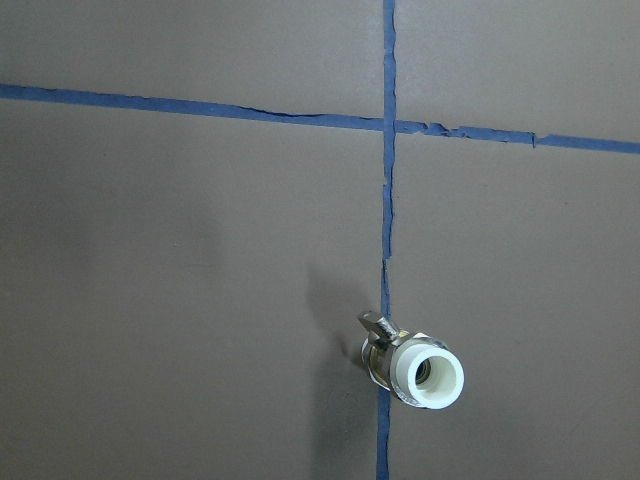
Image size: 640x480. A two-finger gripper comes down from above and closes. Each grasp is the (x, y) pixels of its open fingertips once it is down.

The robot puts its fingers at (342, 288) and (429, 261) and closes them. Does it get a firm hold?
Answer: No

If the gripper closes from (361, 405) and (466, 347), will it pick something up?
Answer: Yes

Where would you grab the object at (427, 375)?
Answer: [[362, 366], [450, 339]]

